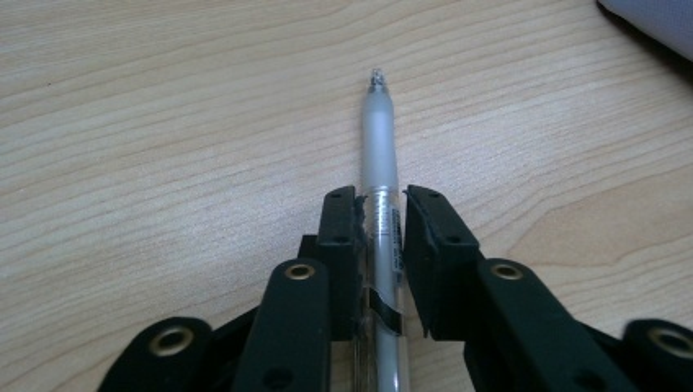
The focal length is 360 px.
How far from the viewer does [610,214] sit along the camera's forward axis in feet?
0.396

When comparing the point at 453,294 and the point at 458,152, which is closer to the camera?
the point at 453,294

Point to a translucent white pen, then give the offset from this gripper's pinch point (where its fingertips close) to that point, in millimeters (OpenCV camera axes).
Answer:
(380, 147), offset (1, -23, -2)

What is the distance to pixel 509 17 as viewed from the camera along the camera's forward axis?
0.536 feet

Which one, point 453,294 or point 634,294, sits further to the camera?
point 634,294

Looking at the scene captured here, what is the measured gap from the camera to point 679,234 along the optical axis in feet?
0.387

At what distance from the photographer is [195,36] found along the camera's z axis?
153mm

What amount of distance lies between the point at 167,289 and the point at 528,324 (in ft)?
0.321

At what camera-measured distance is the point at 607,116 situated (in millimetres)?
139

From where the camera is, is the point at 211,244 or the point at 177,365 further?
the point at 211,244

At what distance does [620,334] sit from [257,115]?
13.9 centimetres

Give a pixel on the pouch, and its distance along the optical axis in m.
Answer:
(654, 20), 0.146 m

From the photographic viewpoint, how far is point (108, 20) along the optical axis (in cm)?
15.6

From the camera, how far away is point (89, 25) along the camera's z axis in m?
0.155

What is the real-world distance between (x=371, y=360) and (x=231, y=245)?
0.057 metres

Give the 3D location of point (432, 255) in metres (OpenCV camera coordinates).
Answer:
(0.018, 0.013, 0.075)

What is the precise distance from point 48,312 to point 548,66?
0.659 ft

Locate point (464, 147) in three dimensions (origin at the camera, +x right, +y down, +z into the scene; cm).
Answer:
(4.4, -1.8, 13.1)

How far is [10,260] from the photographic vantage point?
0.110 meters
